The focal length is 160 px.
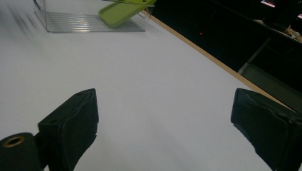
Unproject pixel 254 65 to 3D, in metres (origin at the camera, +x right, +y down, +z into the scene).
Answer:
(0.991, -0.192, 1.465)

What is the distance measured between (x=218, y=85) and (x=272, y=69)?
162.2 cm

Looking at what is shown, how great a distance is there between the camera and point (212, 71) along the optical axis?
0.395m

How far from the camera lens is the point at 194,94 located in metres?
0.294

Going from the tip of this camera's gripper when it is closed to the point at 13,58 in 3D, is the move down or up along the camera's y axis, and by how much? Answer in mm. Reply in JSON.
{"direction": "up", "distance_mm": 44}

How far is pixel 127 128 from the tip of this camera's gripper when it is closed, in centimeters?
10.0

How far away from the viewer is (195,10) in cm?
141.2

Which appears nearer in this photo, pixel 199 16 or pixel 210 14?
pixel 199 16

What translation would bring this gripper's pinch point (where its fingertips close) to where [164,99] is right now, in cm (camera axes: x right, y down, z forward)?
(1.3, 1.6, 14.3)

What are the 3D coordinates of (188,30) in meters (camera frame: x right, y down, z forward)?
(0.393, -0.556, 1.580)

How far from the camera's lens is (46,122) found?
0.061 m

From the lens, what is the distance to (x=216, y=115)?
267 mm

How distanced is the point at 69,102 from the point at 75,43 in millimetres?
254

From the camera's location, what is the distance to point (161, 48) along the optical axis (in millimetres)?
398

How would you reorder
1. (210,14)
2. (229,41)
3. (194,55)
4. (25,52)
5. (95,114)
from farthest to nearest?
(210,14), (229,41), (194,55), (25,52), (95,114)

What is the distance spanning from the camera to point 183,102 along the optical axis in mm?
264

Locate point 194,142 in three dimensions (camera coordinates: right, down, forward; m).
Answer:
(0.059, 0.077, 0.209)

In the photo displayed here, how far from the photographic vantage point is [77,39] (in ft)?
0.996

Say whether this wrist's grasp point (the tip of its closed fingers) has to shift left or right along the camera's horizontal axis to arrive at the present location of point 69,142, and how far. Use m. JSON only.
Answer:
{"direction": "left", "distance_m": 0.043}

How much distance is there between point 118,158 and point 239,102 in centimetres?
13.2

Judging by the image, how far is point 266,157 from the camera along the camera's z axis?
6.6 cm

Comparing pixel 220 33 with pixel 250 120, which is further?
pixel 220 33

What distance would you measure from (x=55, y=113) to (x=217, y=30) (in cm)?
189.6

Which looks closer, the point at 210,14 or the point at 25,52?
the point at 25,52

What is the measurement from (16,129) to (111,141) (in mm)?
92

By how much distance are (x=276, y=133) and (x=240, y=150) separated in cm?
19.7

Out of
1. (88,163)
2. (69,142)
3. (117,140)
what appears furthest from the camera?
(117,140)
